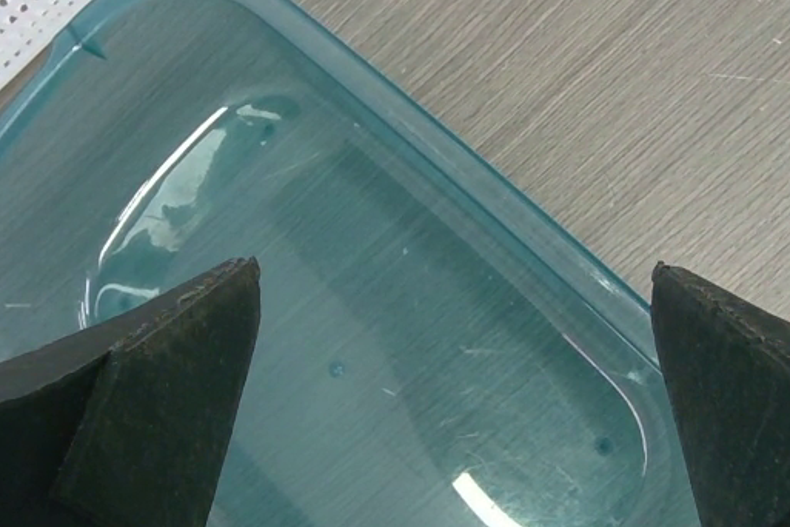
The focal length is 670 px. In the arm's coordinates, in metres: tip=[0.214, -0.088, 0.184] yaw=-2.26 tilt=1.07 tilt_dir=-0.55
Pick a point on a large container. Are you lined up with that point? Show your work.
Large container: pixel (453, 433)
Going straight down, the gripper lands at: (547, 296)
Gap right in the image ≈ -0.046 m
Gap up in the image ≈ -0.064 m
Image right, in the arm's axes = (cos(yaw), sin(yaw)) = (cos(-2.26), sin(-2.26)) = (-0.636, -0.772)
Image up, in the arm's axes = (-sin(yaw), cos(yaw)) = (0.772, -0.636)
Move = gap right · image right + gap up · image up = -0.046 · (-0.636, -0.772) + (-0.064) · (0.772, -0.636) = (-0.020, 0.076) m
Goal = tip + move = (0.214, -0.088) + (-0.020, 0.076) = (0.194, -0.012) m
Distance to move = √((-0.020)² + 0.076²) = 0.079 m
Lined up (within 0.02 m)? 0.079 ≥ 0.02, so no
